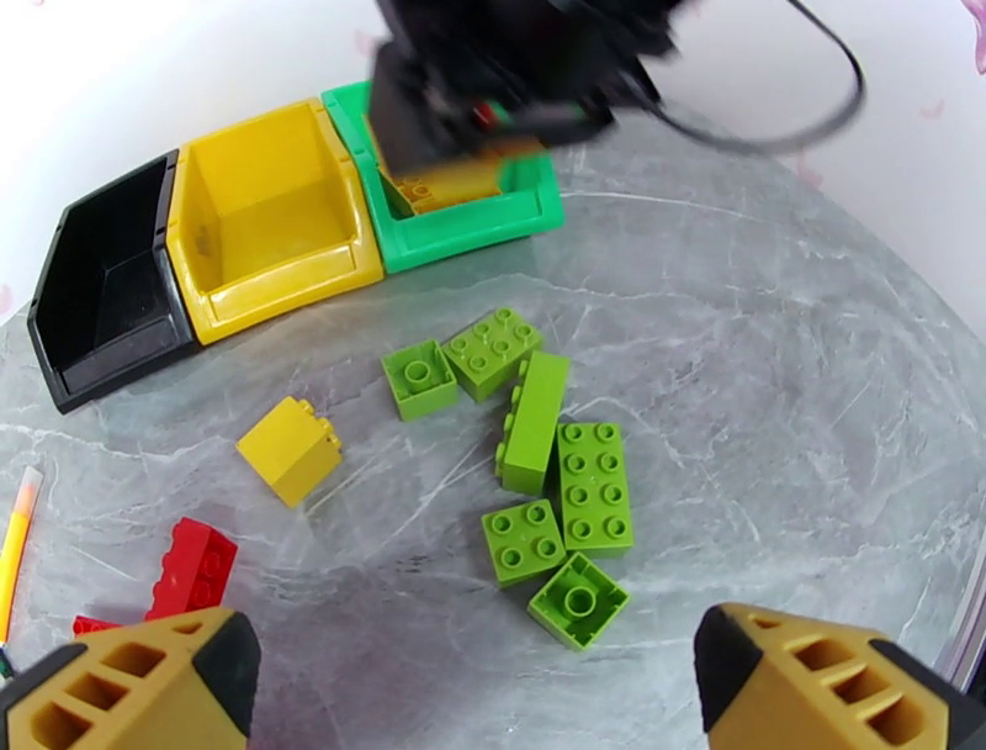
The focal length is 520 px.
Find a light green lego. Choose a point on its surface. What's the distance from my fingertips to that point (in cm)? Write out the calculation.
Where the fingertips would meet: pixel (490, 640), depth ≈ 9.0 cm
Light green lego: pixel (535, 400), depth ≈ 24.5 cm
Ahead = object depth − fingertip depth = 24.5 − 9.0 = 15.5 cm
Right of the fingertips ≈ 2.5 cm
Down from the fingertips ≈ -4.2 cm
Distance = √(ahead² + right² + down²) = √(15.5² + 2.5² + (-4.2)²) = 16.3 cm
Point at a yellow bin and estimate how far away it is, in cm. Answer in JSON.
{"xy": [269, 238], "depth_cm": 36.2}
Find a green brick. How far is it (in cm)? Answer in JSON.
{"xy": [577, 605], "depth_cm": 20.8}
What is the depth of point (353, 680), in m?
0.20
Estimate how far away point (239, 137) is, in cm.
33.7
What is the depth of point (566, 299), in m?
0.32
